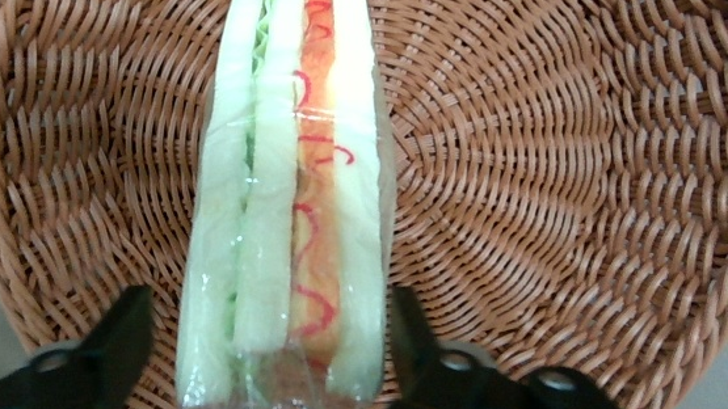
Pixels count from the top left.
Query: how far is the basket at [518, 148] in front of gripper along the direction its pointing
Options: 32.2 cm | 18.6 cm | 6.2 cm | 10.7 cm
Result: 6.2 cm
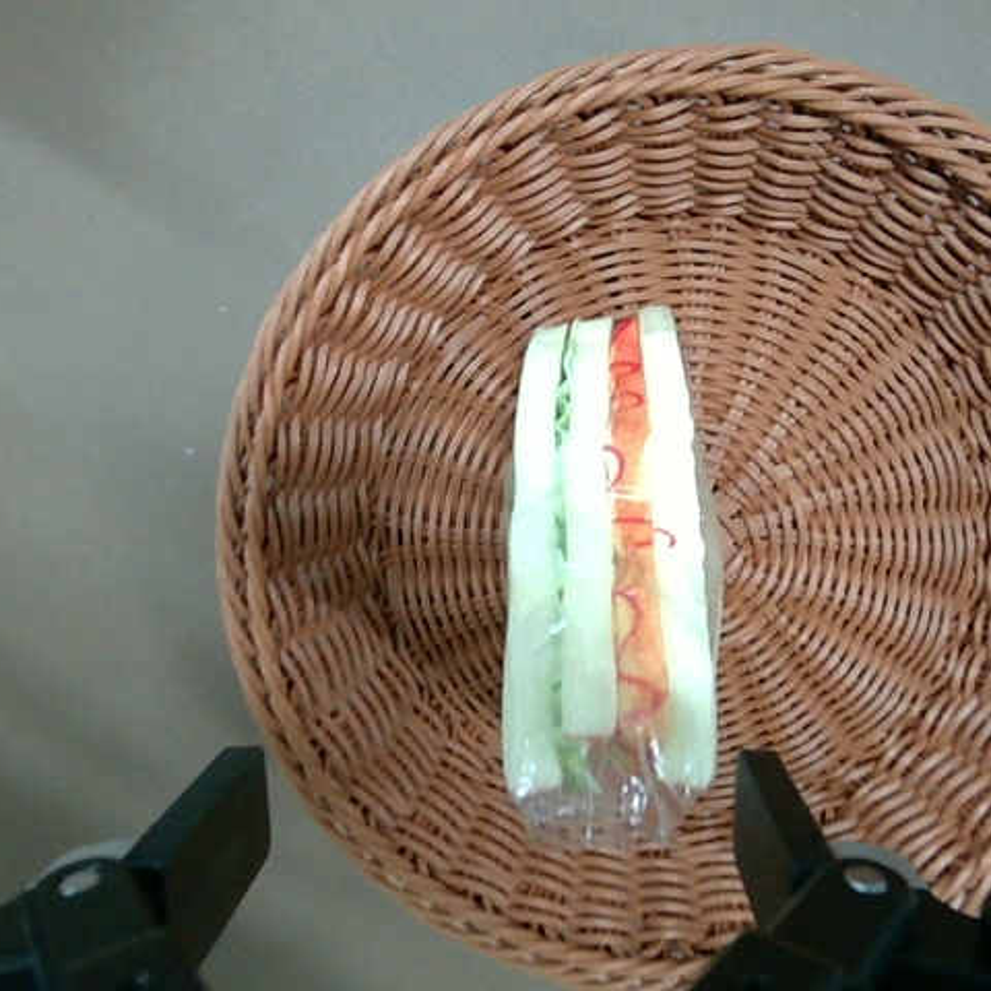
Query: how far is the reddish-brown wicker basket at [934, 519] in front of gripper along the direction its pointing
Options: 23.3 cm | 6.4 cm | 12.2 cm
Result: 12.2 cm
